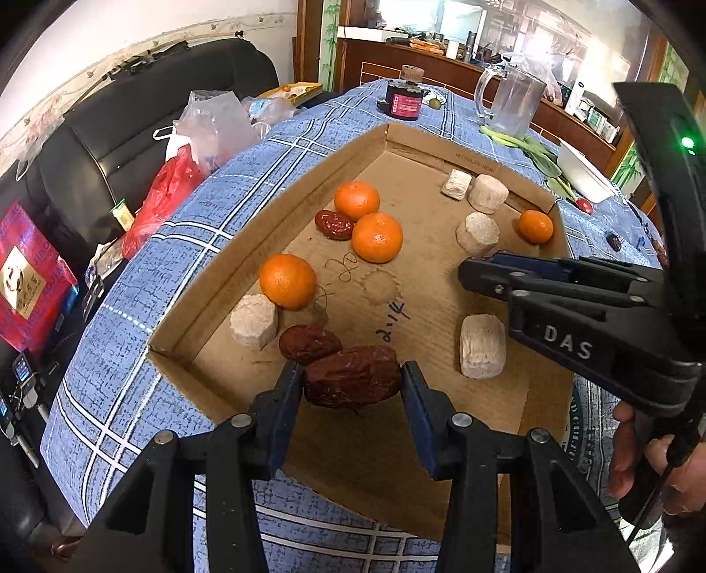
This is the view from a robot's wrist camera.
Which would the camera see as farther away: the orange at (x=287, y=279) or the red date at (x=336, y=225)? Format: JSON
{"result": "red date"}
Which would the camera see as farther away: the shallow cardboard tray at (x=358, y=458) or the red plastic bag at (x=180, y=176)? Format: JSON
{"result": "red plastic bag"}
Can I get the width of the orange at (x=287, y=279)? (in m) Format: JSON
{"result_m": 0.032}
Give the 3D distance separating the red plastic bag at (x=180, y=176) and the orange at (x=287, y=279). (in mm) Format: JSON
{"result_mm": 552}
